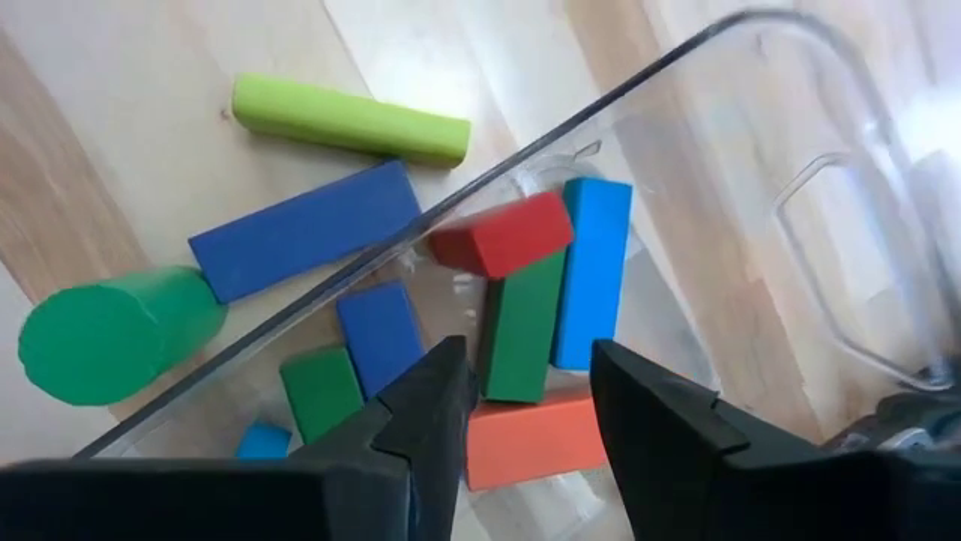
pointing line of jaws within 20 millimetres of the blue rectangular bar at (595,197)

no

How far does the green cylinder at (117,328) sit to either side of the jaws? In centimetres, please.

About 10.0 centimetres to the left.

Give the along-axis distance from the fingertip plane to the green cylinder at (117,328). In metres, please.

It's 0.008 metres.

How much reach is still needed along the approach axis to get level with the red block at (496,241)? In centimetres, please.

2.4 centimetres more.

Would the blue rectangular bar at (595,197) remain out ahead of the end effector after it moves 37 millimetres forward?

yes

